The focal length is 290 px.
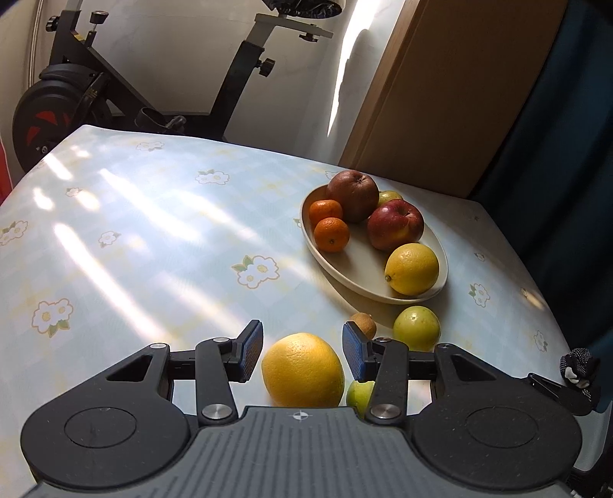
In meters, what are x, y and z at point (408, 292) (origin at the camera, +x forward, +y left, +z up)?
(0.269, -0.102, -0.030)

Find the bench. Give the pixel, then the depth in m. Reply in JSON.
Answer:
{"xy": [153, 238], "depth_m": 0.266}

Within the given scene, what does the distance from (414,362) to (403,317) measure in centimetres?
16.0

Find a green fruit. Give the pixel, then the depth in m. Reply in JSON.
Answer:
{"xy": [417, 328], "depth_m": 0.231}

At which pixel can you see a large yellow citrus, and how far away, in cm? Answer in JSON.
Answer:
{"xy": [303, 370], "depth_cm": 16.3}

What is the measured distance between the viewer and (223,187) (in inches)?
13.78

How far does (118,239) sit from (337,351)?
0.242 metres

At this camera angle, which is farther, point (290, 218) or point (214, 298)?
point (290, 218)

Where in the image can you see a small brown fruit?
[364, 324]

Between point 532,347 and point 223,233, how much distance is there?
1.463 feet

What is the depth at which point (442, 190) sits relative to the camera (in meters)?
0.568

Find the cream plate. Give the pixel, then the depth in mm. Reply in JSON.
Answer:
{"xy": [360, 268], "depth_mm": 312}

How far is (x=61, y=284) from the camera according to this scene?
0.644 feet

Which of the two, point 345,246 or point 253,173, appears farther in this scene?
point 253,173

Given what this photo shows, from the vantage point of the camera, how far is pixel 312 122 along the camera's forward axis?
2.871 ft

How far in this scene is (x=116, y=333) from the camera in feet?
0.626

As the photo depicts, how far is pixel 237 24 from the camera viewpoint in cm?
70.8

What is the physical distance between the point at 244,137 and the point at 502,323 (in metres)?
1.058

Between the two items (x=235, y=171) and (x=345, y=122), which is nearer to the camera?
(x=235, y=171)

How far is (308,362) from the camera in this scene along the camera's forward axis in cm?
16.6

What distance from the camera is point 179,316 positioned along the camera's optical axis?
0.723 ft

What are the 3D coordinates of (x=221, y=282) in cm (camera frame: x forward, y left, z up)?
(25.5, 7.6, -1.9)
